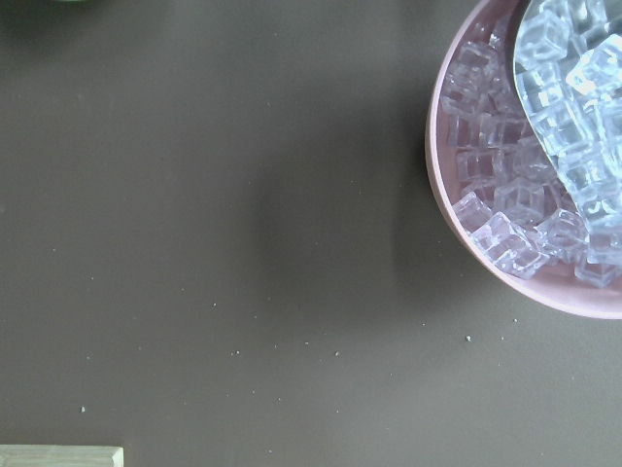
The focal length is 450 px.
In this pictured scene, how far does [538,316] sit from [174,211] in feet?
0.926

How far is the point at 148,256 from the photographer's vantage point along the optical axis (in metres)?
0.332

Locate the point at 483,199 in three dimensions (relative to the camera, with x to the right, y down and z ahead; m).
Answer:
(0.111, -0.021, 0.292)

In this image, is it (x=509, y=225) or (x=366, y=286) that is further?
(x=366, y=286)

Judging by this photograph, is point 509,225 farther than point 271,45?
No

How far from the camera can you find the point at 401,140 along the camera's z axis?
0.332 metres

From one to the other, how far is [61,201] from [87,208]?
0.78 inches

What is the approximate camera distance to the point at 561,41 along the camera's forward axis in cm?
23.8

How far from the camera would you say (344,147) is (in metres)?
0.332

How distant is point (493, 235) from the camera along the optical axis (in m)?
0.269

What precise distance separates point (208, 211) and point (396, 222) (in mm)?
139

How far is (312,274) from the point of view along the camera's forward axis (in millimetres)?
334

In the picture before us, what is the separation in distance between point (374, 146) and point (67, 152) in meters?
0.226

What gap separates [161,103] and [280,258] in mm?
143

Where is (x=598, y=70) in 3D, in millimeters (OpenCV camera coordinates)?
(152, -86, 238)

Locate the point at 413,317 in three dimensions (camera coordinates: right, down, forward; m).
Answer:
(0.075, 0.064, 0.335)

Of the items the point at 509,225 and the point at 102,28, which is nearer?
the point at 509,225

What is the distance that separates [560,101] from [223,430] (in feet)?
1.019

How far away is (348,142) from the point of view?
1.089ft

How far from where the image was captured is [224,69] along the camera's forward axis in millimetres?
330

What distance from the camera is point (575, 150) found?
245 mm
